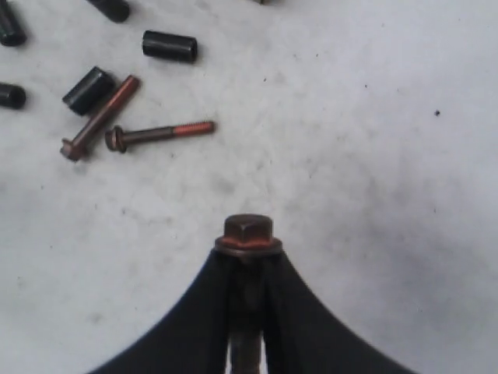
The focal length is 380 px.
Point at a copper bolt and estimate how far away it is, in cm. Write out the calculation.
Position in the image: (73, 149)
Endpoints: (64, 156), (139, 81)
Size in the image = sqrt((139 - 64)^2 + (156 - 81)^2) = 106 px
Physical size: about 7.2 cm
Depth = focal length * physical size / size in the image = 380 * 7.2 / 106 = 25.8 cm
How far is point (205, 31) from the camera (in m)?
0.267
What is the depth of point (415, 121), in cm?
25.8
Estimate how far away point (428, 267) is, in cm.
25.9
